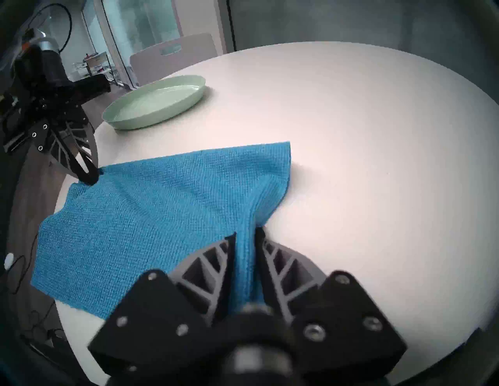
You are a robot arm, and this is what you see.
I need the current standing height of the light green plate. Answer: 0.021 m
